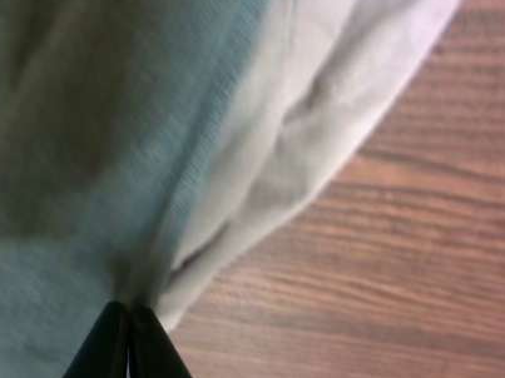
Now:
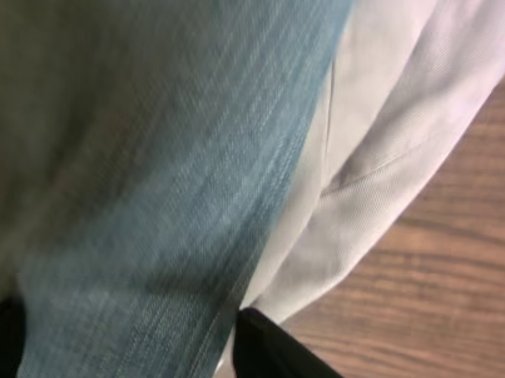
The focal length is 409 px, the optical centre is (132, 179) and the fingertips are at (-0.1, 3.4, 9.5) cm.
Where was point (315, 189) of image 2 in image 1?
[278, 108]
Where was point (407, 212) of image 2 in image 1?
[376, 139]
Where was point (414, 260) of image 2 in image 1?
[387, 195]
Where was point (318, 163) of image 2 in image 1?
[281, 81]
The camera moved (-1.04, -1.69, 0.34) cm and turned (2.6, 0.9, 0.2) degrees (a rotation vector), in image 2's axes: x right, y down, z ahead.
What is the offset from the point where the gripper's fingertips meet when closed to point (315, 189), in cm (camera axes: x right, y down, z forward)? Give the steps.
In image 1: (278, 108)
Lens distortion: small
Without the rotation = (278, 108) rotated by (-2.6, -0.9, -0.2) degrees = (270, 127)
Disparity in y = 127 - 189 = -62 px
Pixels from centre = 127 - 179 = -52 px
Depth = (focal length * move down - pixels from centre * move ahead) / disparity = (409 * (-1.69) - (-52) * 0.34) / (-62) = (-691.21 - (-17.68)) / (-62) = -673.53 / (-62) = 10.9 cm
Right of the camera = (x - centre x) * depth / focal length = (315 - 132) * 10.9 / 409 = 4.9 cm
Down from the camera = (y - centre y) * depth / focal length = (189 - 179) * 10.9 / 409 = 0.3 cm
From the fingertips = (right, down, depth) - fingertips = (4.9, 0.3, 10.9) - (-0.1, 3.4, 9.5) = (5.0, -3.1, 1.4) cm
Would closing now pinch that exact spot? no
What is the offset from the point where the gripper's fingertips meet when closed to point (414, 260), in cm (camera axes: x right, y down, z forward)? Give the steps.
In image 1: (387, 195)
Lens distortion: small
Without the rotation = (387, 195) rotated by (-2.6, -0.9, -0.2) degrees = (379, 213)
Disparity in y = 213 - 260 = -47 px
Pixels from centre = 213 - 179 = 34 px
Depth = (focal length * move down - pixels from centre * move ahead) / disparity = (409 * (-1.69) - 34 * 0.34) / (-47) = (-691.21 - 11.56) / (-47) = -702.77 / (-47) = 15.0 cm
Right of the camera ~ 10.5 cm
Down from the camera ~ 3.0 cm
From the fingertips = (right, down, depth) - fingertips = (10.5, 3.0, 15.0) - (-0.1, 3.4, 9.5) = (10.6, -0.4, 5.5) cm
Would closing now pinch that exact spot? no
